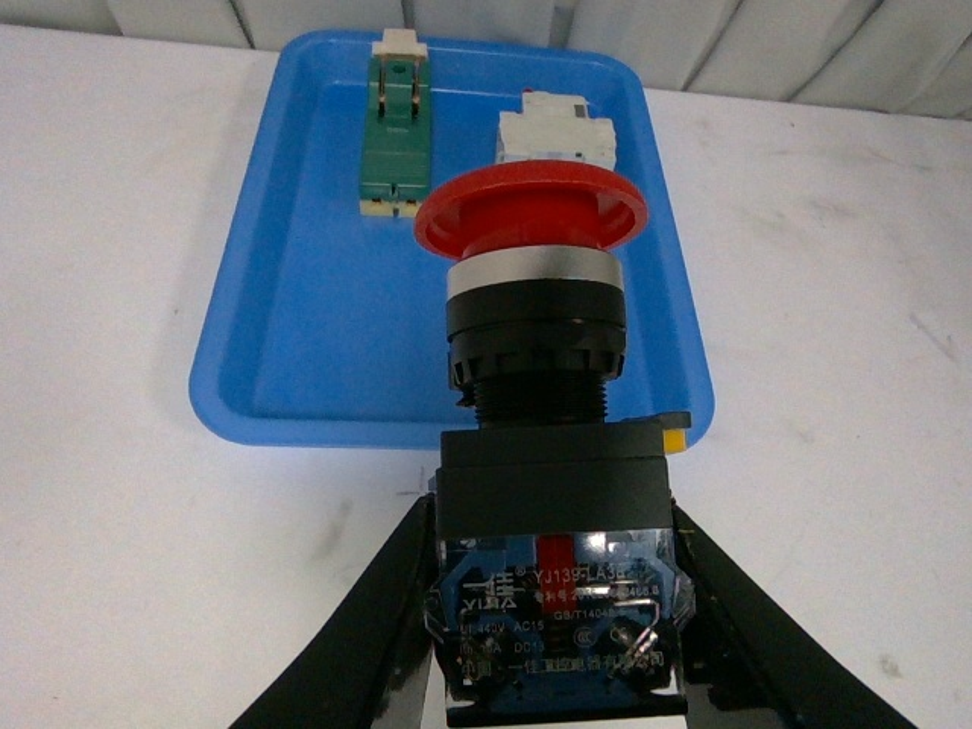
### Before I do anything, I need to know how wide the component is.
About 1.6 inches

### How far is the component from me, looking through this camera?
About 15.2 inches

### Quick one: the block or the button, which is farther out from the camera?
The block

